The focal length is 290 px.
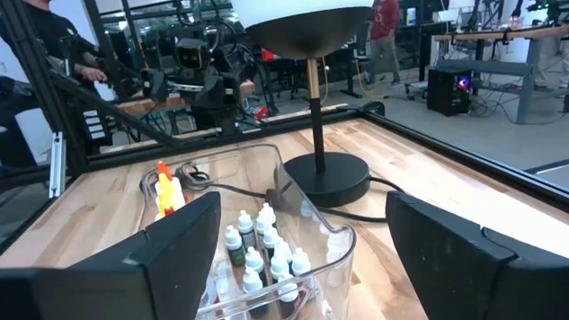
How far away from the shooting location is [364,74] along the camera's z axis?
403.9 centimetres

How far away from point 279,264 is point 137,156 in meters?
0.581

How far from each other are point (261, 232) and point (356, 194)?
0.179 m

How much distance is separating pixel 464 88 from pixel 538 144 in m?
1.032

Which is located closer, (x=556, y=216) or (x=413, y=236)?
(x=413, y=236)

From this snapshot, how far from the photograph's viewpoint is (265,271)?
0.310 metres

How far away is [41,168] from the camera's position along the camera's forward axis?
0.698 metres

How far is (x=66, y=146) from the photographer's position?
651mm

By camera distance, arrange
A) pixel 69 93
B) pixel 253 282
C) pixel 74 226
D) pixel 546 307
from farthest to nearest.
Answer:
pixel 69 93 > pixel 74 226 > pixel 253 282 > pixel 546 307

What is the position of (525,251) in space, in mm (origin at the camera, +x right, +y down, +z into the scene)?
(54, 21, 65)

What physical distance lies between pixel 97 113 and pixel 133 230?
383 mm

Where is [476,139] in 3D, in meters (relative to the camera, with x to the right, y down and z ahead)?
(1.727, -0.181, 2.607)

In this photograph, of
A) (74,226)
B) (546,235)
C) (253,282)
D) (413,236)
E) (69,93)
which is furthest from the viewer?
(69,93)

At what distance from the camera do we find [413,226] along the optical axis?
0.304ft

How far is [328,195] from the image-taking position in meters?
0.420

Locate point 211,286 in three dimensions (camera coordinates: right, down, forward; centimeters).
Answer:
(-7.7, 13.3, 30.8)

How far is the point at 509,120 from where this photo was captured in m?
2.956

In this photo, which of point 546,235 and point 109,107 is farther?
point 109,107

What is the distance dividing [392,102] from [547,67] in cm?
164.4

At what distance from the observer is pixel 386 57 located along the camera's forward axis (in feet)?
12.679

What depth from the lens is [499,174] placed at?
1.420 feet

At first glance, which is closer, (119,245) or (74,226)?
(119,245)

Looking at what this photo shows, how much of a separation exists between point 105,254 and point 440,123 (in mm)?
3510
